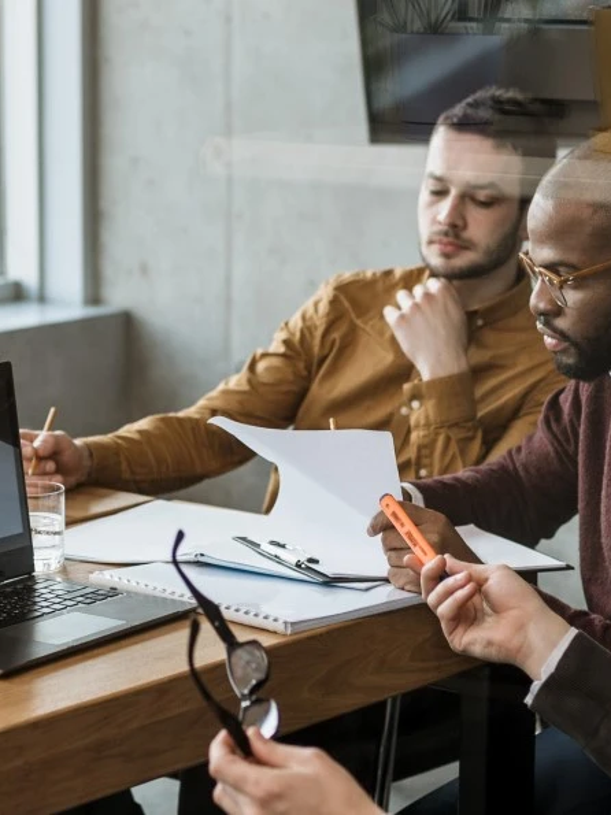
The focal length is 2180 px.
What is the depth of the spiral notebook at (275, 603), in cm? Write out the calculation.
Edge pixels: (89, 576), (405, 607)
Real span ≈ 30.4 cm
Span in pixels = √((405 − 89)² + (607 − 576)²) = 318 px
Depth = focal length × real span / span in pixels = 2180 × 30.4 / 318 = 208.4 cm
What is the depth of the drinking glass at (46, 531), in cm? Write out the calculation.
Edge pixels: (46, 475), (46, 575)
Real span ≈ 10.4 cm
Span in pixels = 575 − 475 = 100 px
Depth = focal length × real span / span in pixels = 2180 × 10.4 / 100 = 226.7 cm
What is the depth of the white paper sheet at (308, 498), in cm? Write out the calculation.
Edge pixels: (209, 421), (382, 573)
Real span ≈ 24.2 cm
Span in pixels = √((382 − 209)² + (573 − 421)²) = 230 px
Depth = focal length × real span / span in pixels = 2180 × 24.2 / 230 = 229.4 cm
